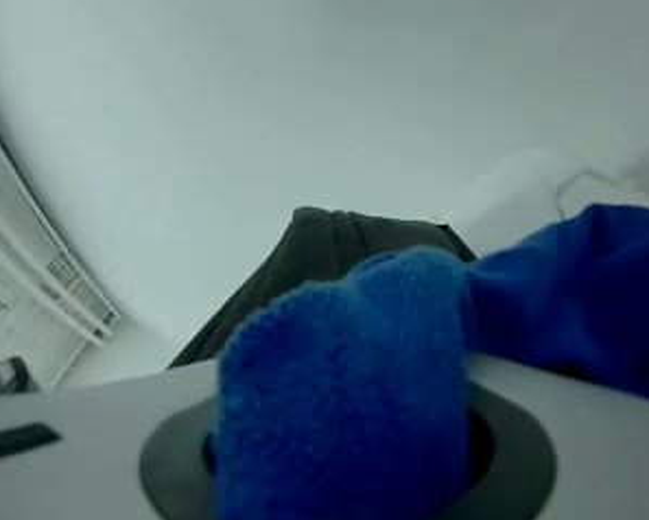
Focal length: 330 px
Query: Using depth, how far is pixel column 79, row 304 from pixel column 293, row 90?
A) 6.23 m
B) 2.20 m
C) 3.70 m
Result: C)
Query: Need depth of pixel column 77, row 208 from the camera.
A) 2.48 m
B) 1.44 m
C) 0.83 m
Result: B)
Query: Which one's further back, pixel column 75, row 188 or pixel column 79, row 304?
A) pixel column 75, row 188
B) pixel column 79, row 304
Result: B)
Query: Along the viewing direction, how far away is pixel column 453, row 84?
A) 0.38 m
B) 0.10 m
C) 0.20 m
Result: A)
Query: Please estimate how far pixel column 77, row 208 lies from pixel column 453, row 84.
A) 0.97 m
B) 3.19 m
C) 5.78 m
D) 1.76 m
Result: D)
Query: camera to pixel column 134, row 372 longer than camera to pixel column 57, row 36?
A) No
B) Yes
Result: B)
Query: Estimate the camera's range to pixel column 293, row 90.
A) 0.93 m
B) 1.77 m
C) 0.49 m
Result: C)
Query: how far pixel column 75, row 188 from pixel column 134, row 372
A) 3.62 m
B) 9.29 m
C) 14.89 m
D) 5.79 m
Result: A)
